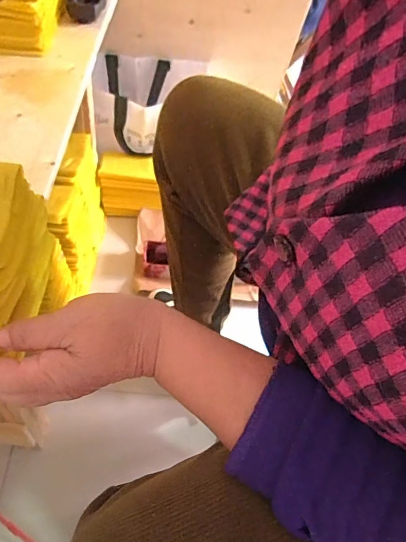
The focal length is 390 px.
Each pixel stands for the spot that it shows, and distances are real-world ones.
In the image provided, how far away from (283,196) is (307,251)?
48 millimetres

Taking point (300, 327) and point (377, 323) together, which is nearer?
point (377, 323)

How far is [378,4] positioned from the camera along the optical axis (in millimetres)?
215

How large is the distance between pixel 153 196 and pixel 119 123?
0.588 feet

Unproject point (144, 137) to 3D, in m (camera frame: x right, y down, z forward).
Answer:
(-0.156, -0.292, 1.098)

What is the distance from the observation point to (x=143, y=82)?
1141mm

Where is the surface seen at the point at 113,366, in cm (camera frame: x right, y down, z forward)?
(-5.3, 5.8, 21.7)

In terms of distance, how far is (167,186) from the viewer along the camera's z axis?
60.4 centimetres

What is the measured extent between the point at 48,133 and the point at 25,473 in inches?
19.83

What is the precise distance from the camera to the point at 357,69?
0.712ft

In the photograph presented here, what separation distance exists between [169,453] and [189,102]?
52.8cm

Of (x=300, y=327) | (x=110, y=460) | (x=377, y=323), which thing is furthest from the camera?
(x=110, y=460)

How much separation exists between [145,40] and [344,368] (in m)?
1.043

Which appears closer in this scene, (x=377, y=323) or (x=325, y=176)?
(x=377, y=323)

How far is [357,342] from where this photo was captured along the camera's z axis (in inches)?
6.60

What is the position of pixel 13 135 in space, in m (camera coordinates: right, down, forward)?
(-0.225, -0.142, 0.502)

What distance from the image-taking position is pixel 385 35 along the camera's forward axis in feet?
0.686

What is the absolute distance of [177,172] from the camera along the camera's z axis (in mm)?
592

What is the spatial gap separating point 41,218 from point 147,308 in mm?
139

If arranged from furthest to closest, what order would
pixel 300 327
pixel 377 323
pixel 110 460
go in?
pixel 110 460
pixel 300 327
pixel 377 323

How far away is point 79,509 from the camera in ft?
1.791

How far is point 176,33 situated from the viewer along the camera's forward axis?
1.063 meters
